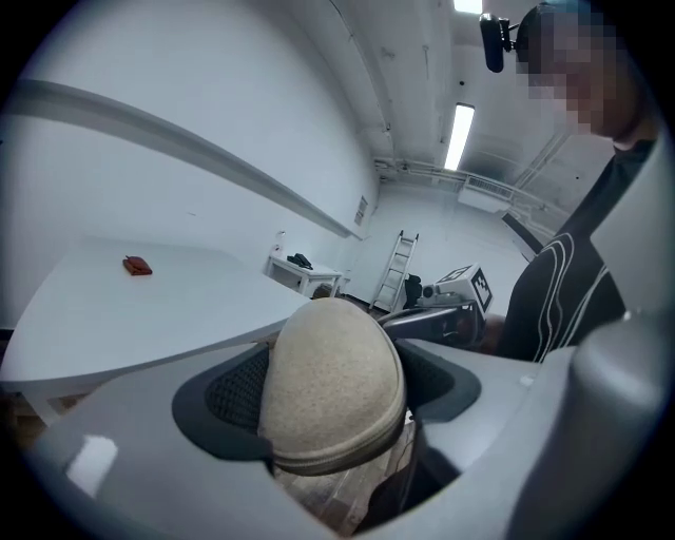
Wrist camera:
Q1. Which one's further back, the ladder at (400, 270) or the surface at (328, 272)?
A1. ladder at (400, 270)

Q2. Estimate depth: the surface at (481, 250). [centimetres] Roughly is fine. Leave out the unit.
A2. 277

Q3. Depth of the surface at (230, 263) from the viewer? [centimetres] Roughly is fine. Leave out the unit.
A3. 91

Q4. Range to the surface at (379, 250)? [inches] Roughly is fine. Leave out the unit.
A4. 143

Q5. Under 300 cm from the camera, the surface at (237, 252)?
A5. Yes.

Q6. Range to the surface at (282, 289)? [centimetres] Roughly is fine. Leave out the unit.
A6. 79

